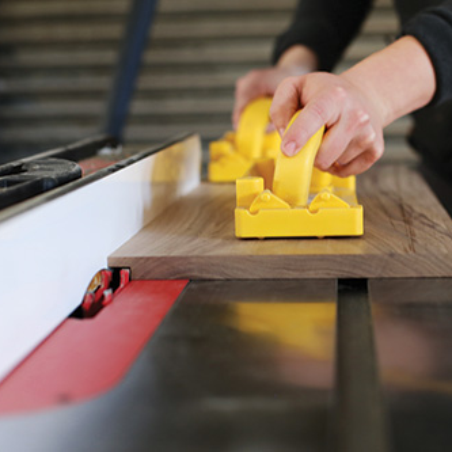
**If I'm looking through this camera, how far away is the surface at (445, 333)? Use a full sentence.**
From the look of it, the surface at (445, 333) is 45.9 cm from the camera.

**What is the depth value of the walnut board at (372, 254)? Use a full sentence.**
From where the picture was taken, the walnut board at (372, 254) is about 53.9 cm away.

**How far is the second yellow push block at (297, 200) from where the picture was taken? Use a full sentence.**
In camera coordinates, the second yellow push block at (297, 200) has a depth of 60.0 cm.

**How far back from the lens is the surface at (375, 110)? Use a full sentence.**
From the lens, the surface at (375, 110) is about 61.2 cm away.

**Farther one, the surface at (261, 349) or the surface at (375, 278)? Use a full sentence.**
Between the surface at (375, 278) and the surface at (261, 349), the one that lies farther from the camera is the surface at (375, 278).

